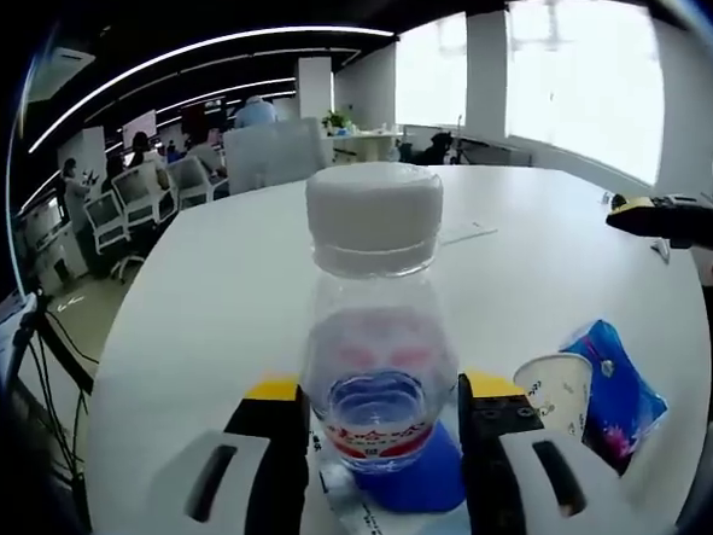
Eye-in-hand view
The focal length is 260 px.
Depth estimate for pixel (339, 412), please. 7 cm
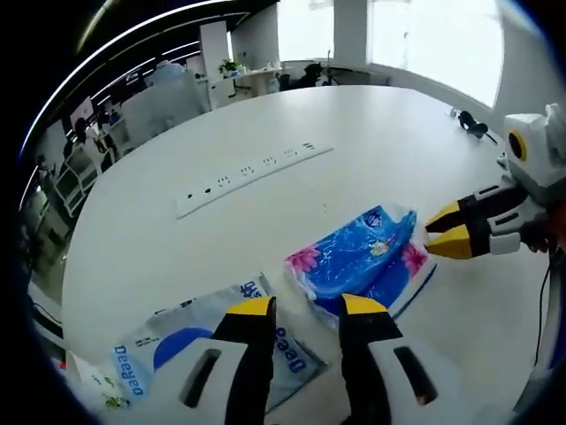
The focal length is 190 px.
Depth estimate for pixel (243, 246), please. 20 cm
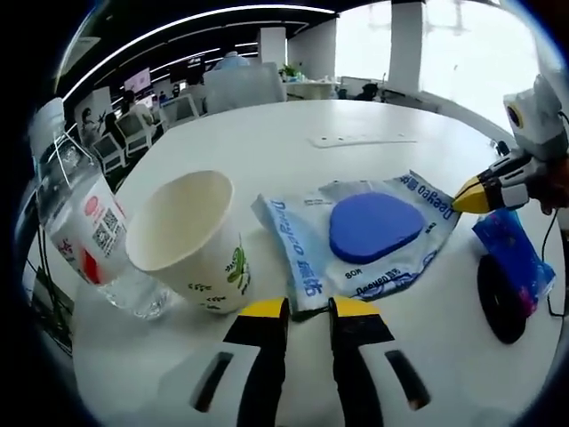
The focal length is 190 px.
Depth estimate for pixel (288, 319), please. 12 cm
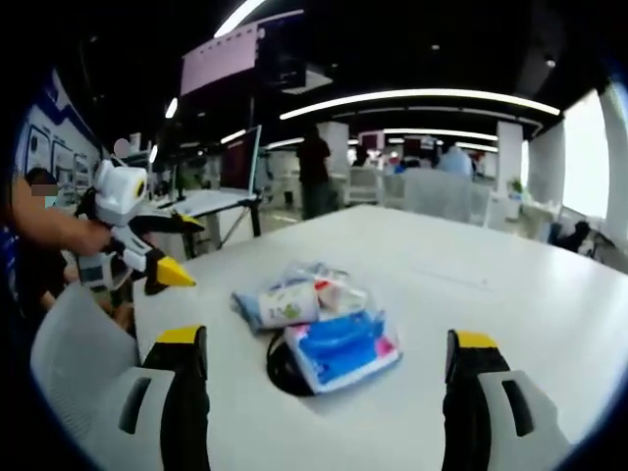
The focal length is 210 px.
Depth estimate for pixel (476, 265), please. 46 cm
